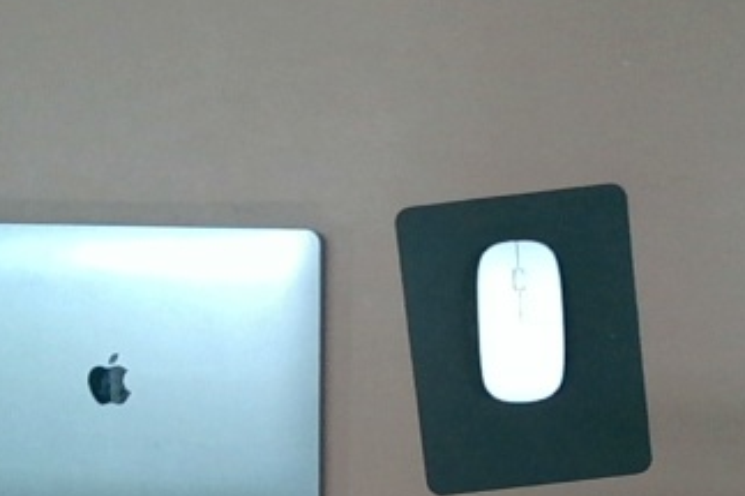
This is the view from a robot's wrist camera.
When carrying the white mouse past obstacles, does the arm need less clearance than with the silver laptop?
yes
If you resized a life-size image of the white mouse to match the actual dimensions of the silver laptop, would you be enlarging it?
yes
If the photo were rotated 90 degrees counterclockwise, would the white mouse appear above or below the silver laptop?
above
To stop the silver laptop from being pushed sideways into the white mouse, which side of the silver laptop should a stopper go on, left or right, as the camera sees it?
right
